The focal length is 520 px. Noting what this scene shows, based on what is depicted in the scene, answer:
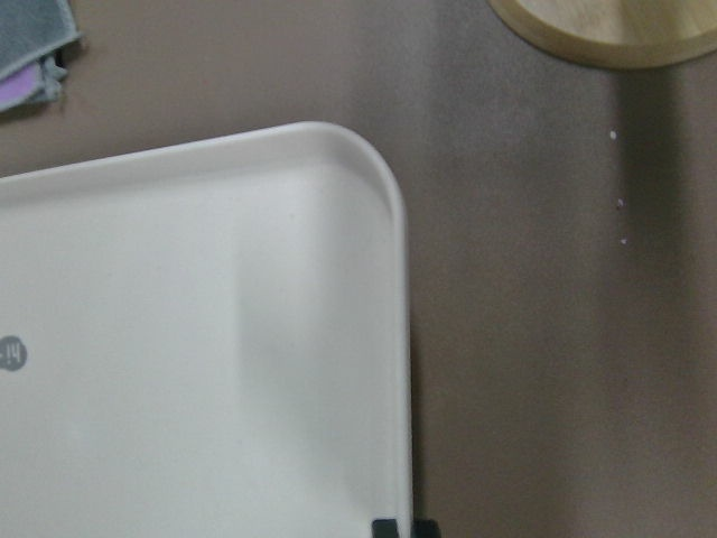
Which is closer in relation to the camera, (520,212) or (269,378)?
(269,378)

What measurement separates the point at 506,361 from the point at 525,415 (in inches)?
0.95

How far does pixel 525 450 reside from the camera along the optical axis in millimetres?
225

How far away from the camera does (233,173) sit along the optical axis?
0.23 meters

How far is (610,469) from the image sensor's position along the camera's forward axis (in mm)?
217

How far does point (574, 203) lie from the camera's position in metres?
0.23

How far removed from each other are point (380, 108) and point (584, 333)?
14.0cm

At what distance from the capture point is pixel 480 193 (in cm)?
23.8

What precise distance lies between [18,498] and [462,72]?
290 millimetres

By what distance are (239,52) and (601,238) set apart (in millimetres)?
203

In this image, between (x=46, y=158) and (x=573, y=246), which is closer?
(x=573, y=246)

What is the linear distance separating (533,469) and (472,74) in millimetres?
180

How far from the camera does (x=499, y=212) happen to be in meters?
0.24

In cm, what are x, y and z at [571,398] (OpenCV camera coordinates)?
(9.1, 5.6, 22.2)

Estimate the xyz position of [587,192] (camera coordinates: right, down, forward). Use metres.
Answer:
(0.100, -0.033, 0.228)

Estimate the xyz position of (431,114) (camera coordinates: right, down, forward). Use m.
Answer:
(0.034, -0.073, 0.247)

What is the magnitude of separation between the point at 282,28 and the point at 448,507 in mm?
248

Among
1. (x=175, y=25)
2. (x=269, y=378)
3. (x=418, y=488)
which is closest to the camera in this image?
(x=269, y=378)

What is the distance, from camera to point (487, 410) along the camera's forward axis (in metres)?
0.23

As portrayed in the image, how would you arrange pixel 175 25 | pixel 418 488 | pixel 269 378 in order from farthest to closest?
pixel 175 25 > pixel 418 488 > pixel 269 378

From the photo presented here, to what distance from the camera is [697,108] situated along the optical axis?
0.22 metres

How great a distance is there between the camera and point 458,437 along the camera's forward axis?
9.10 inches
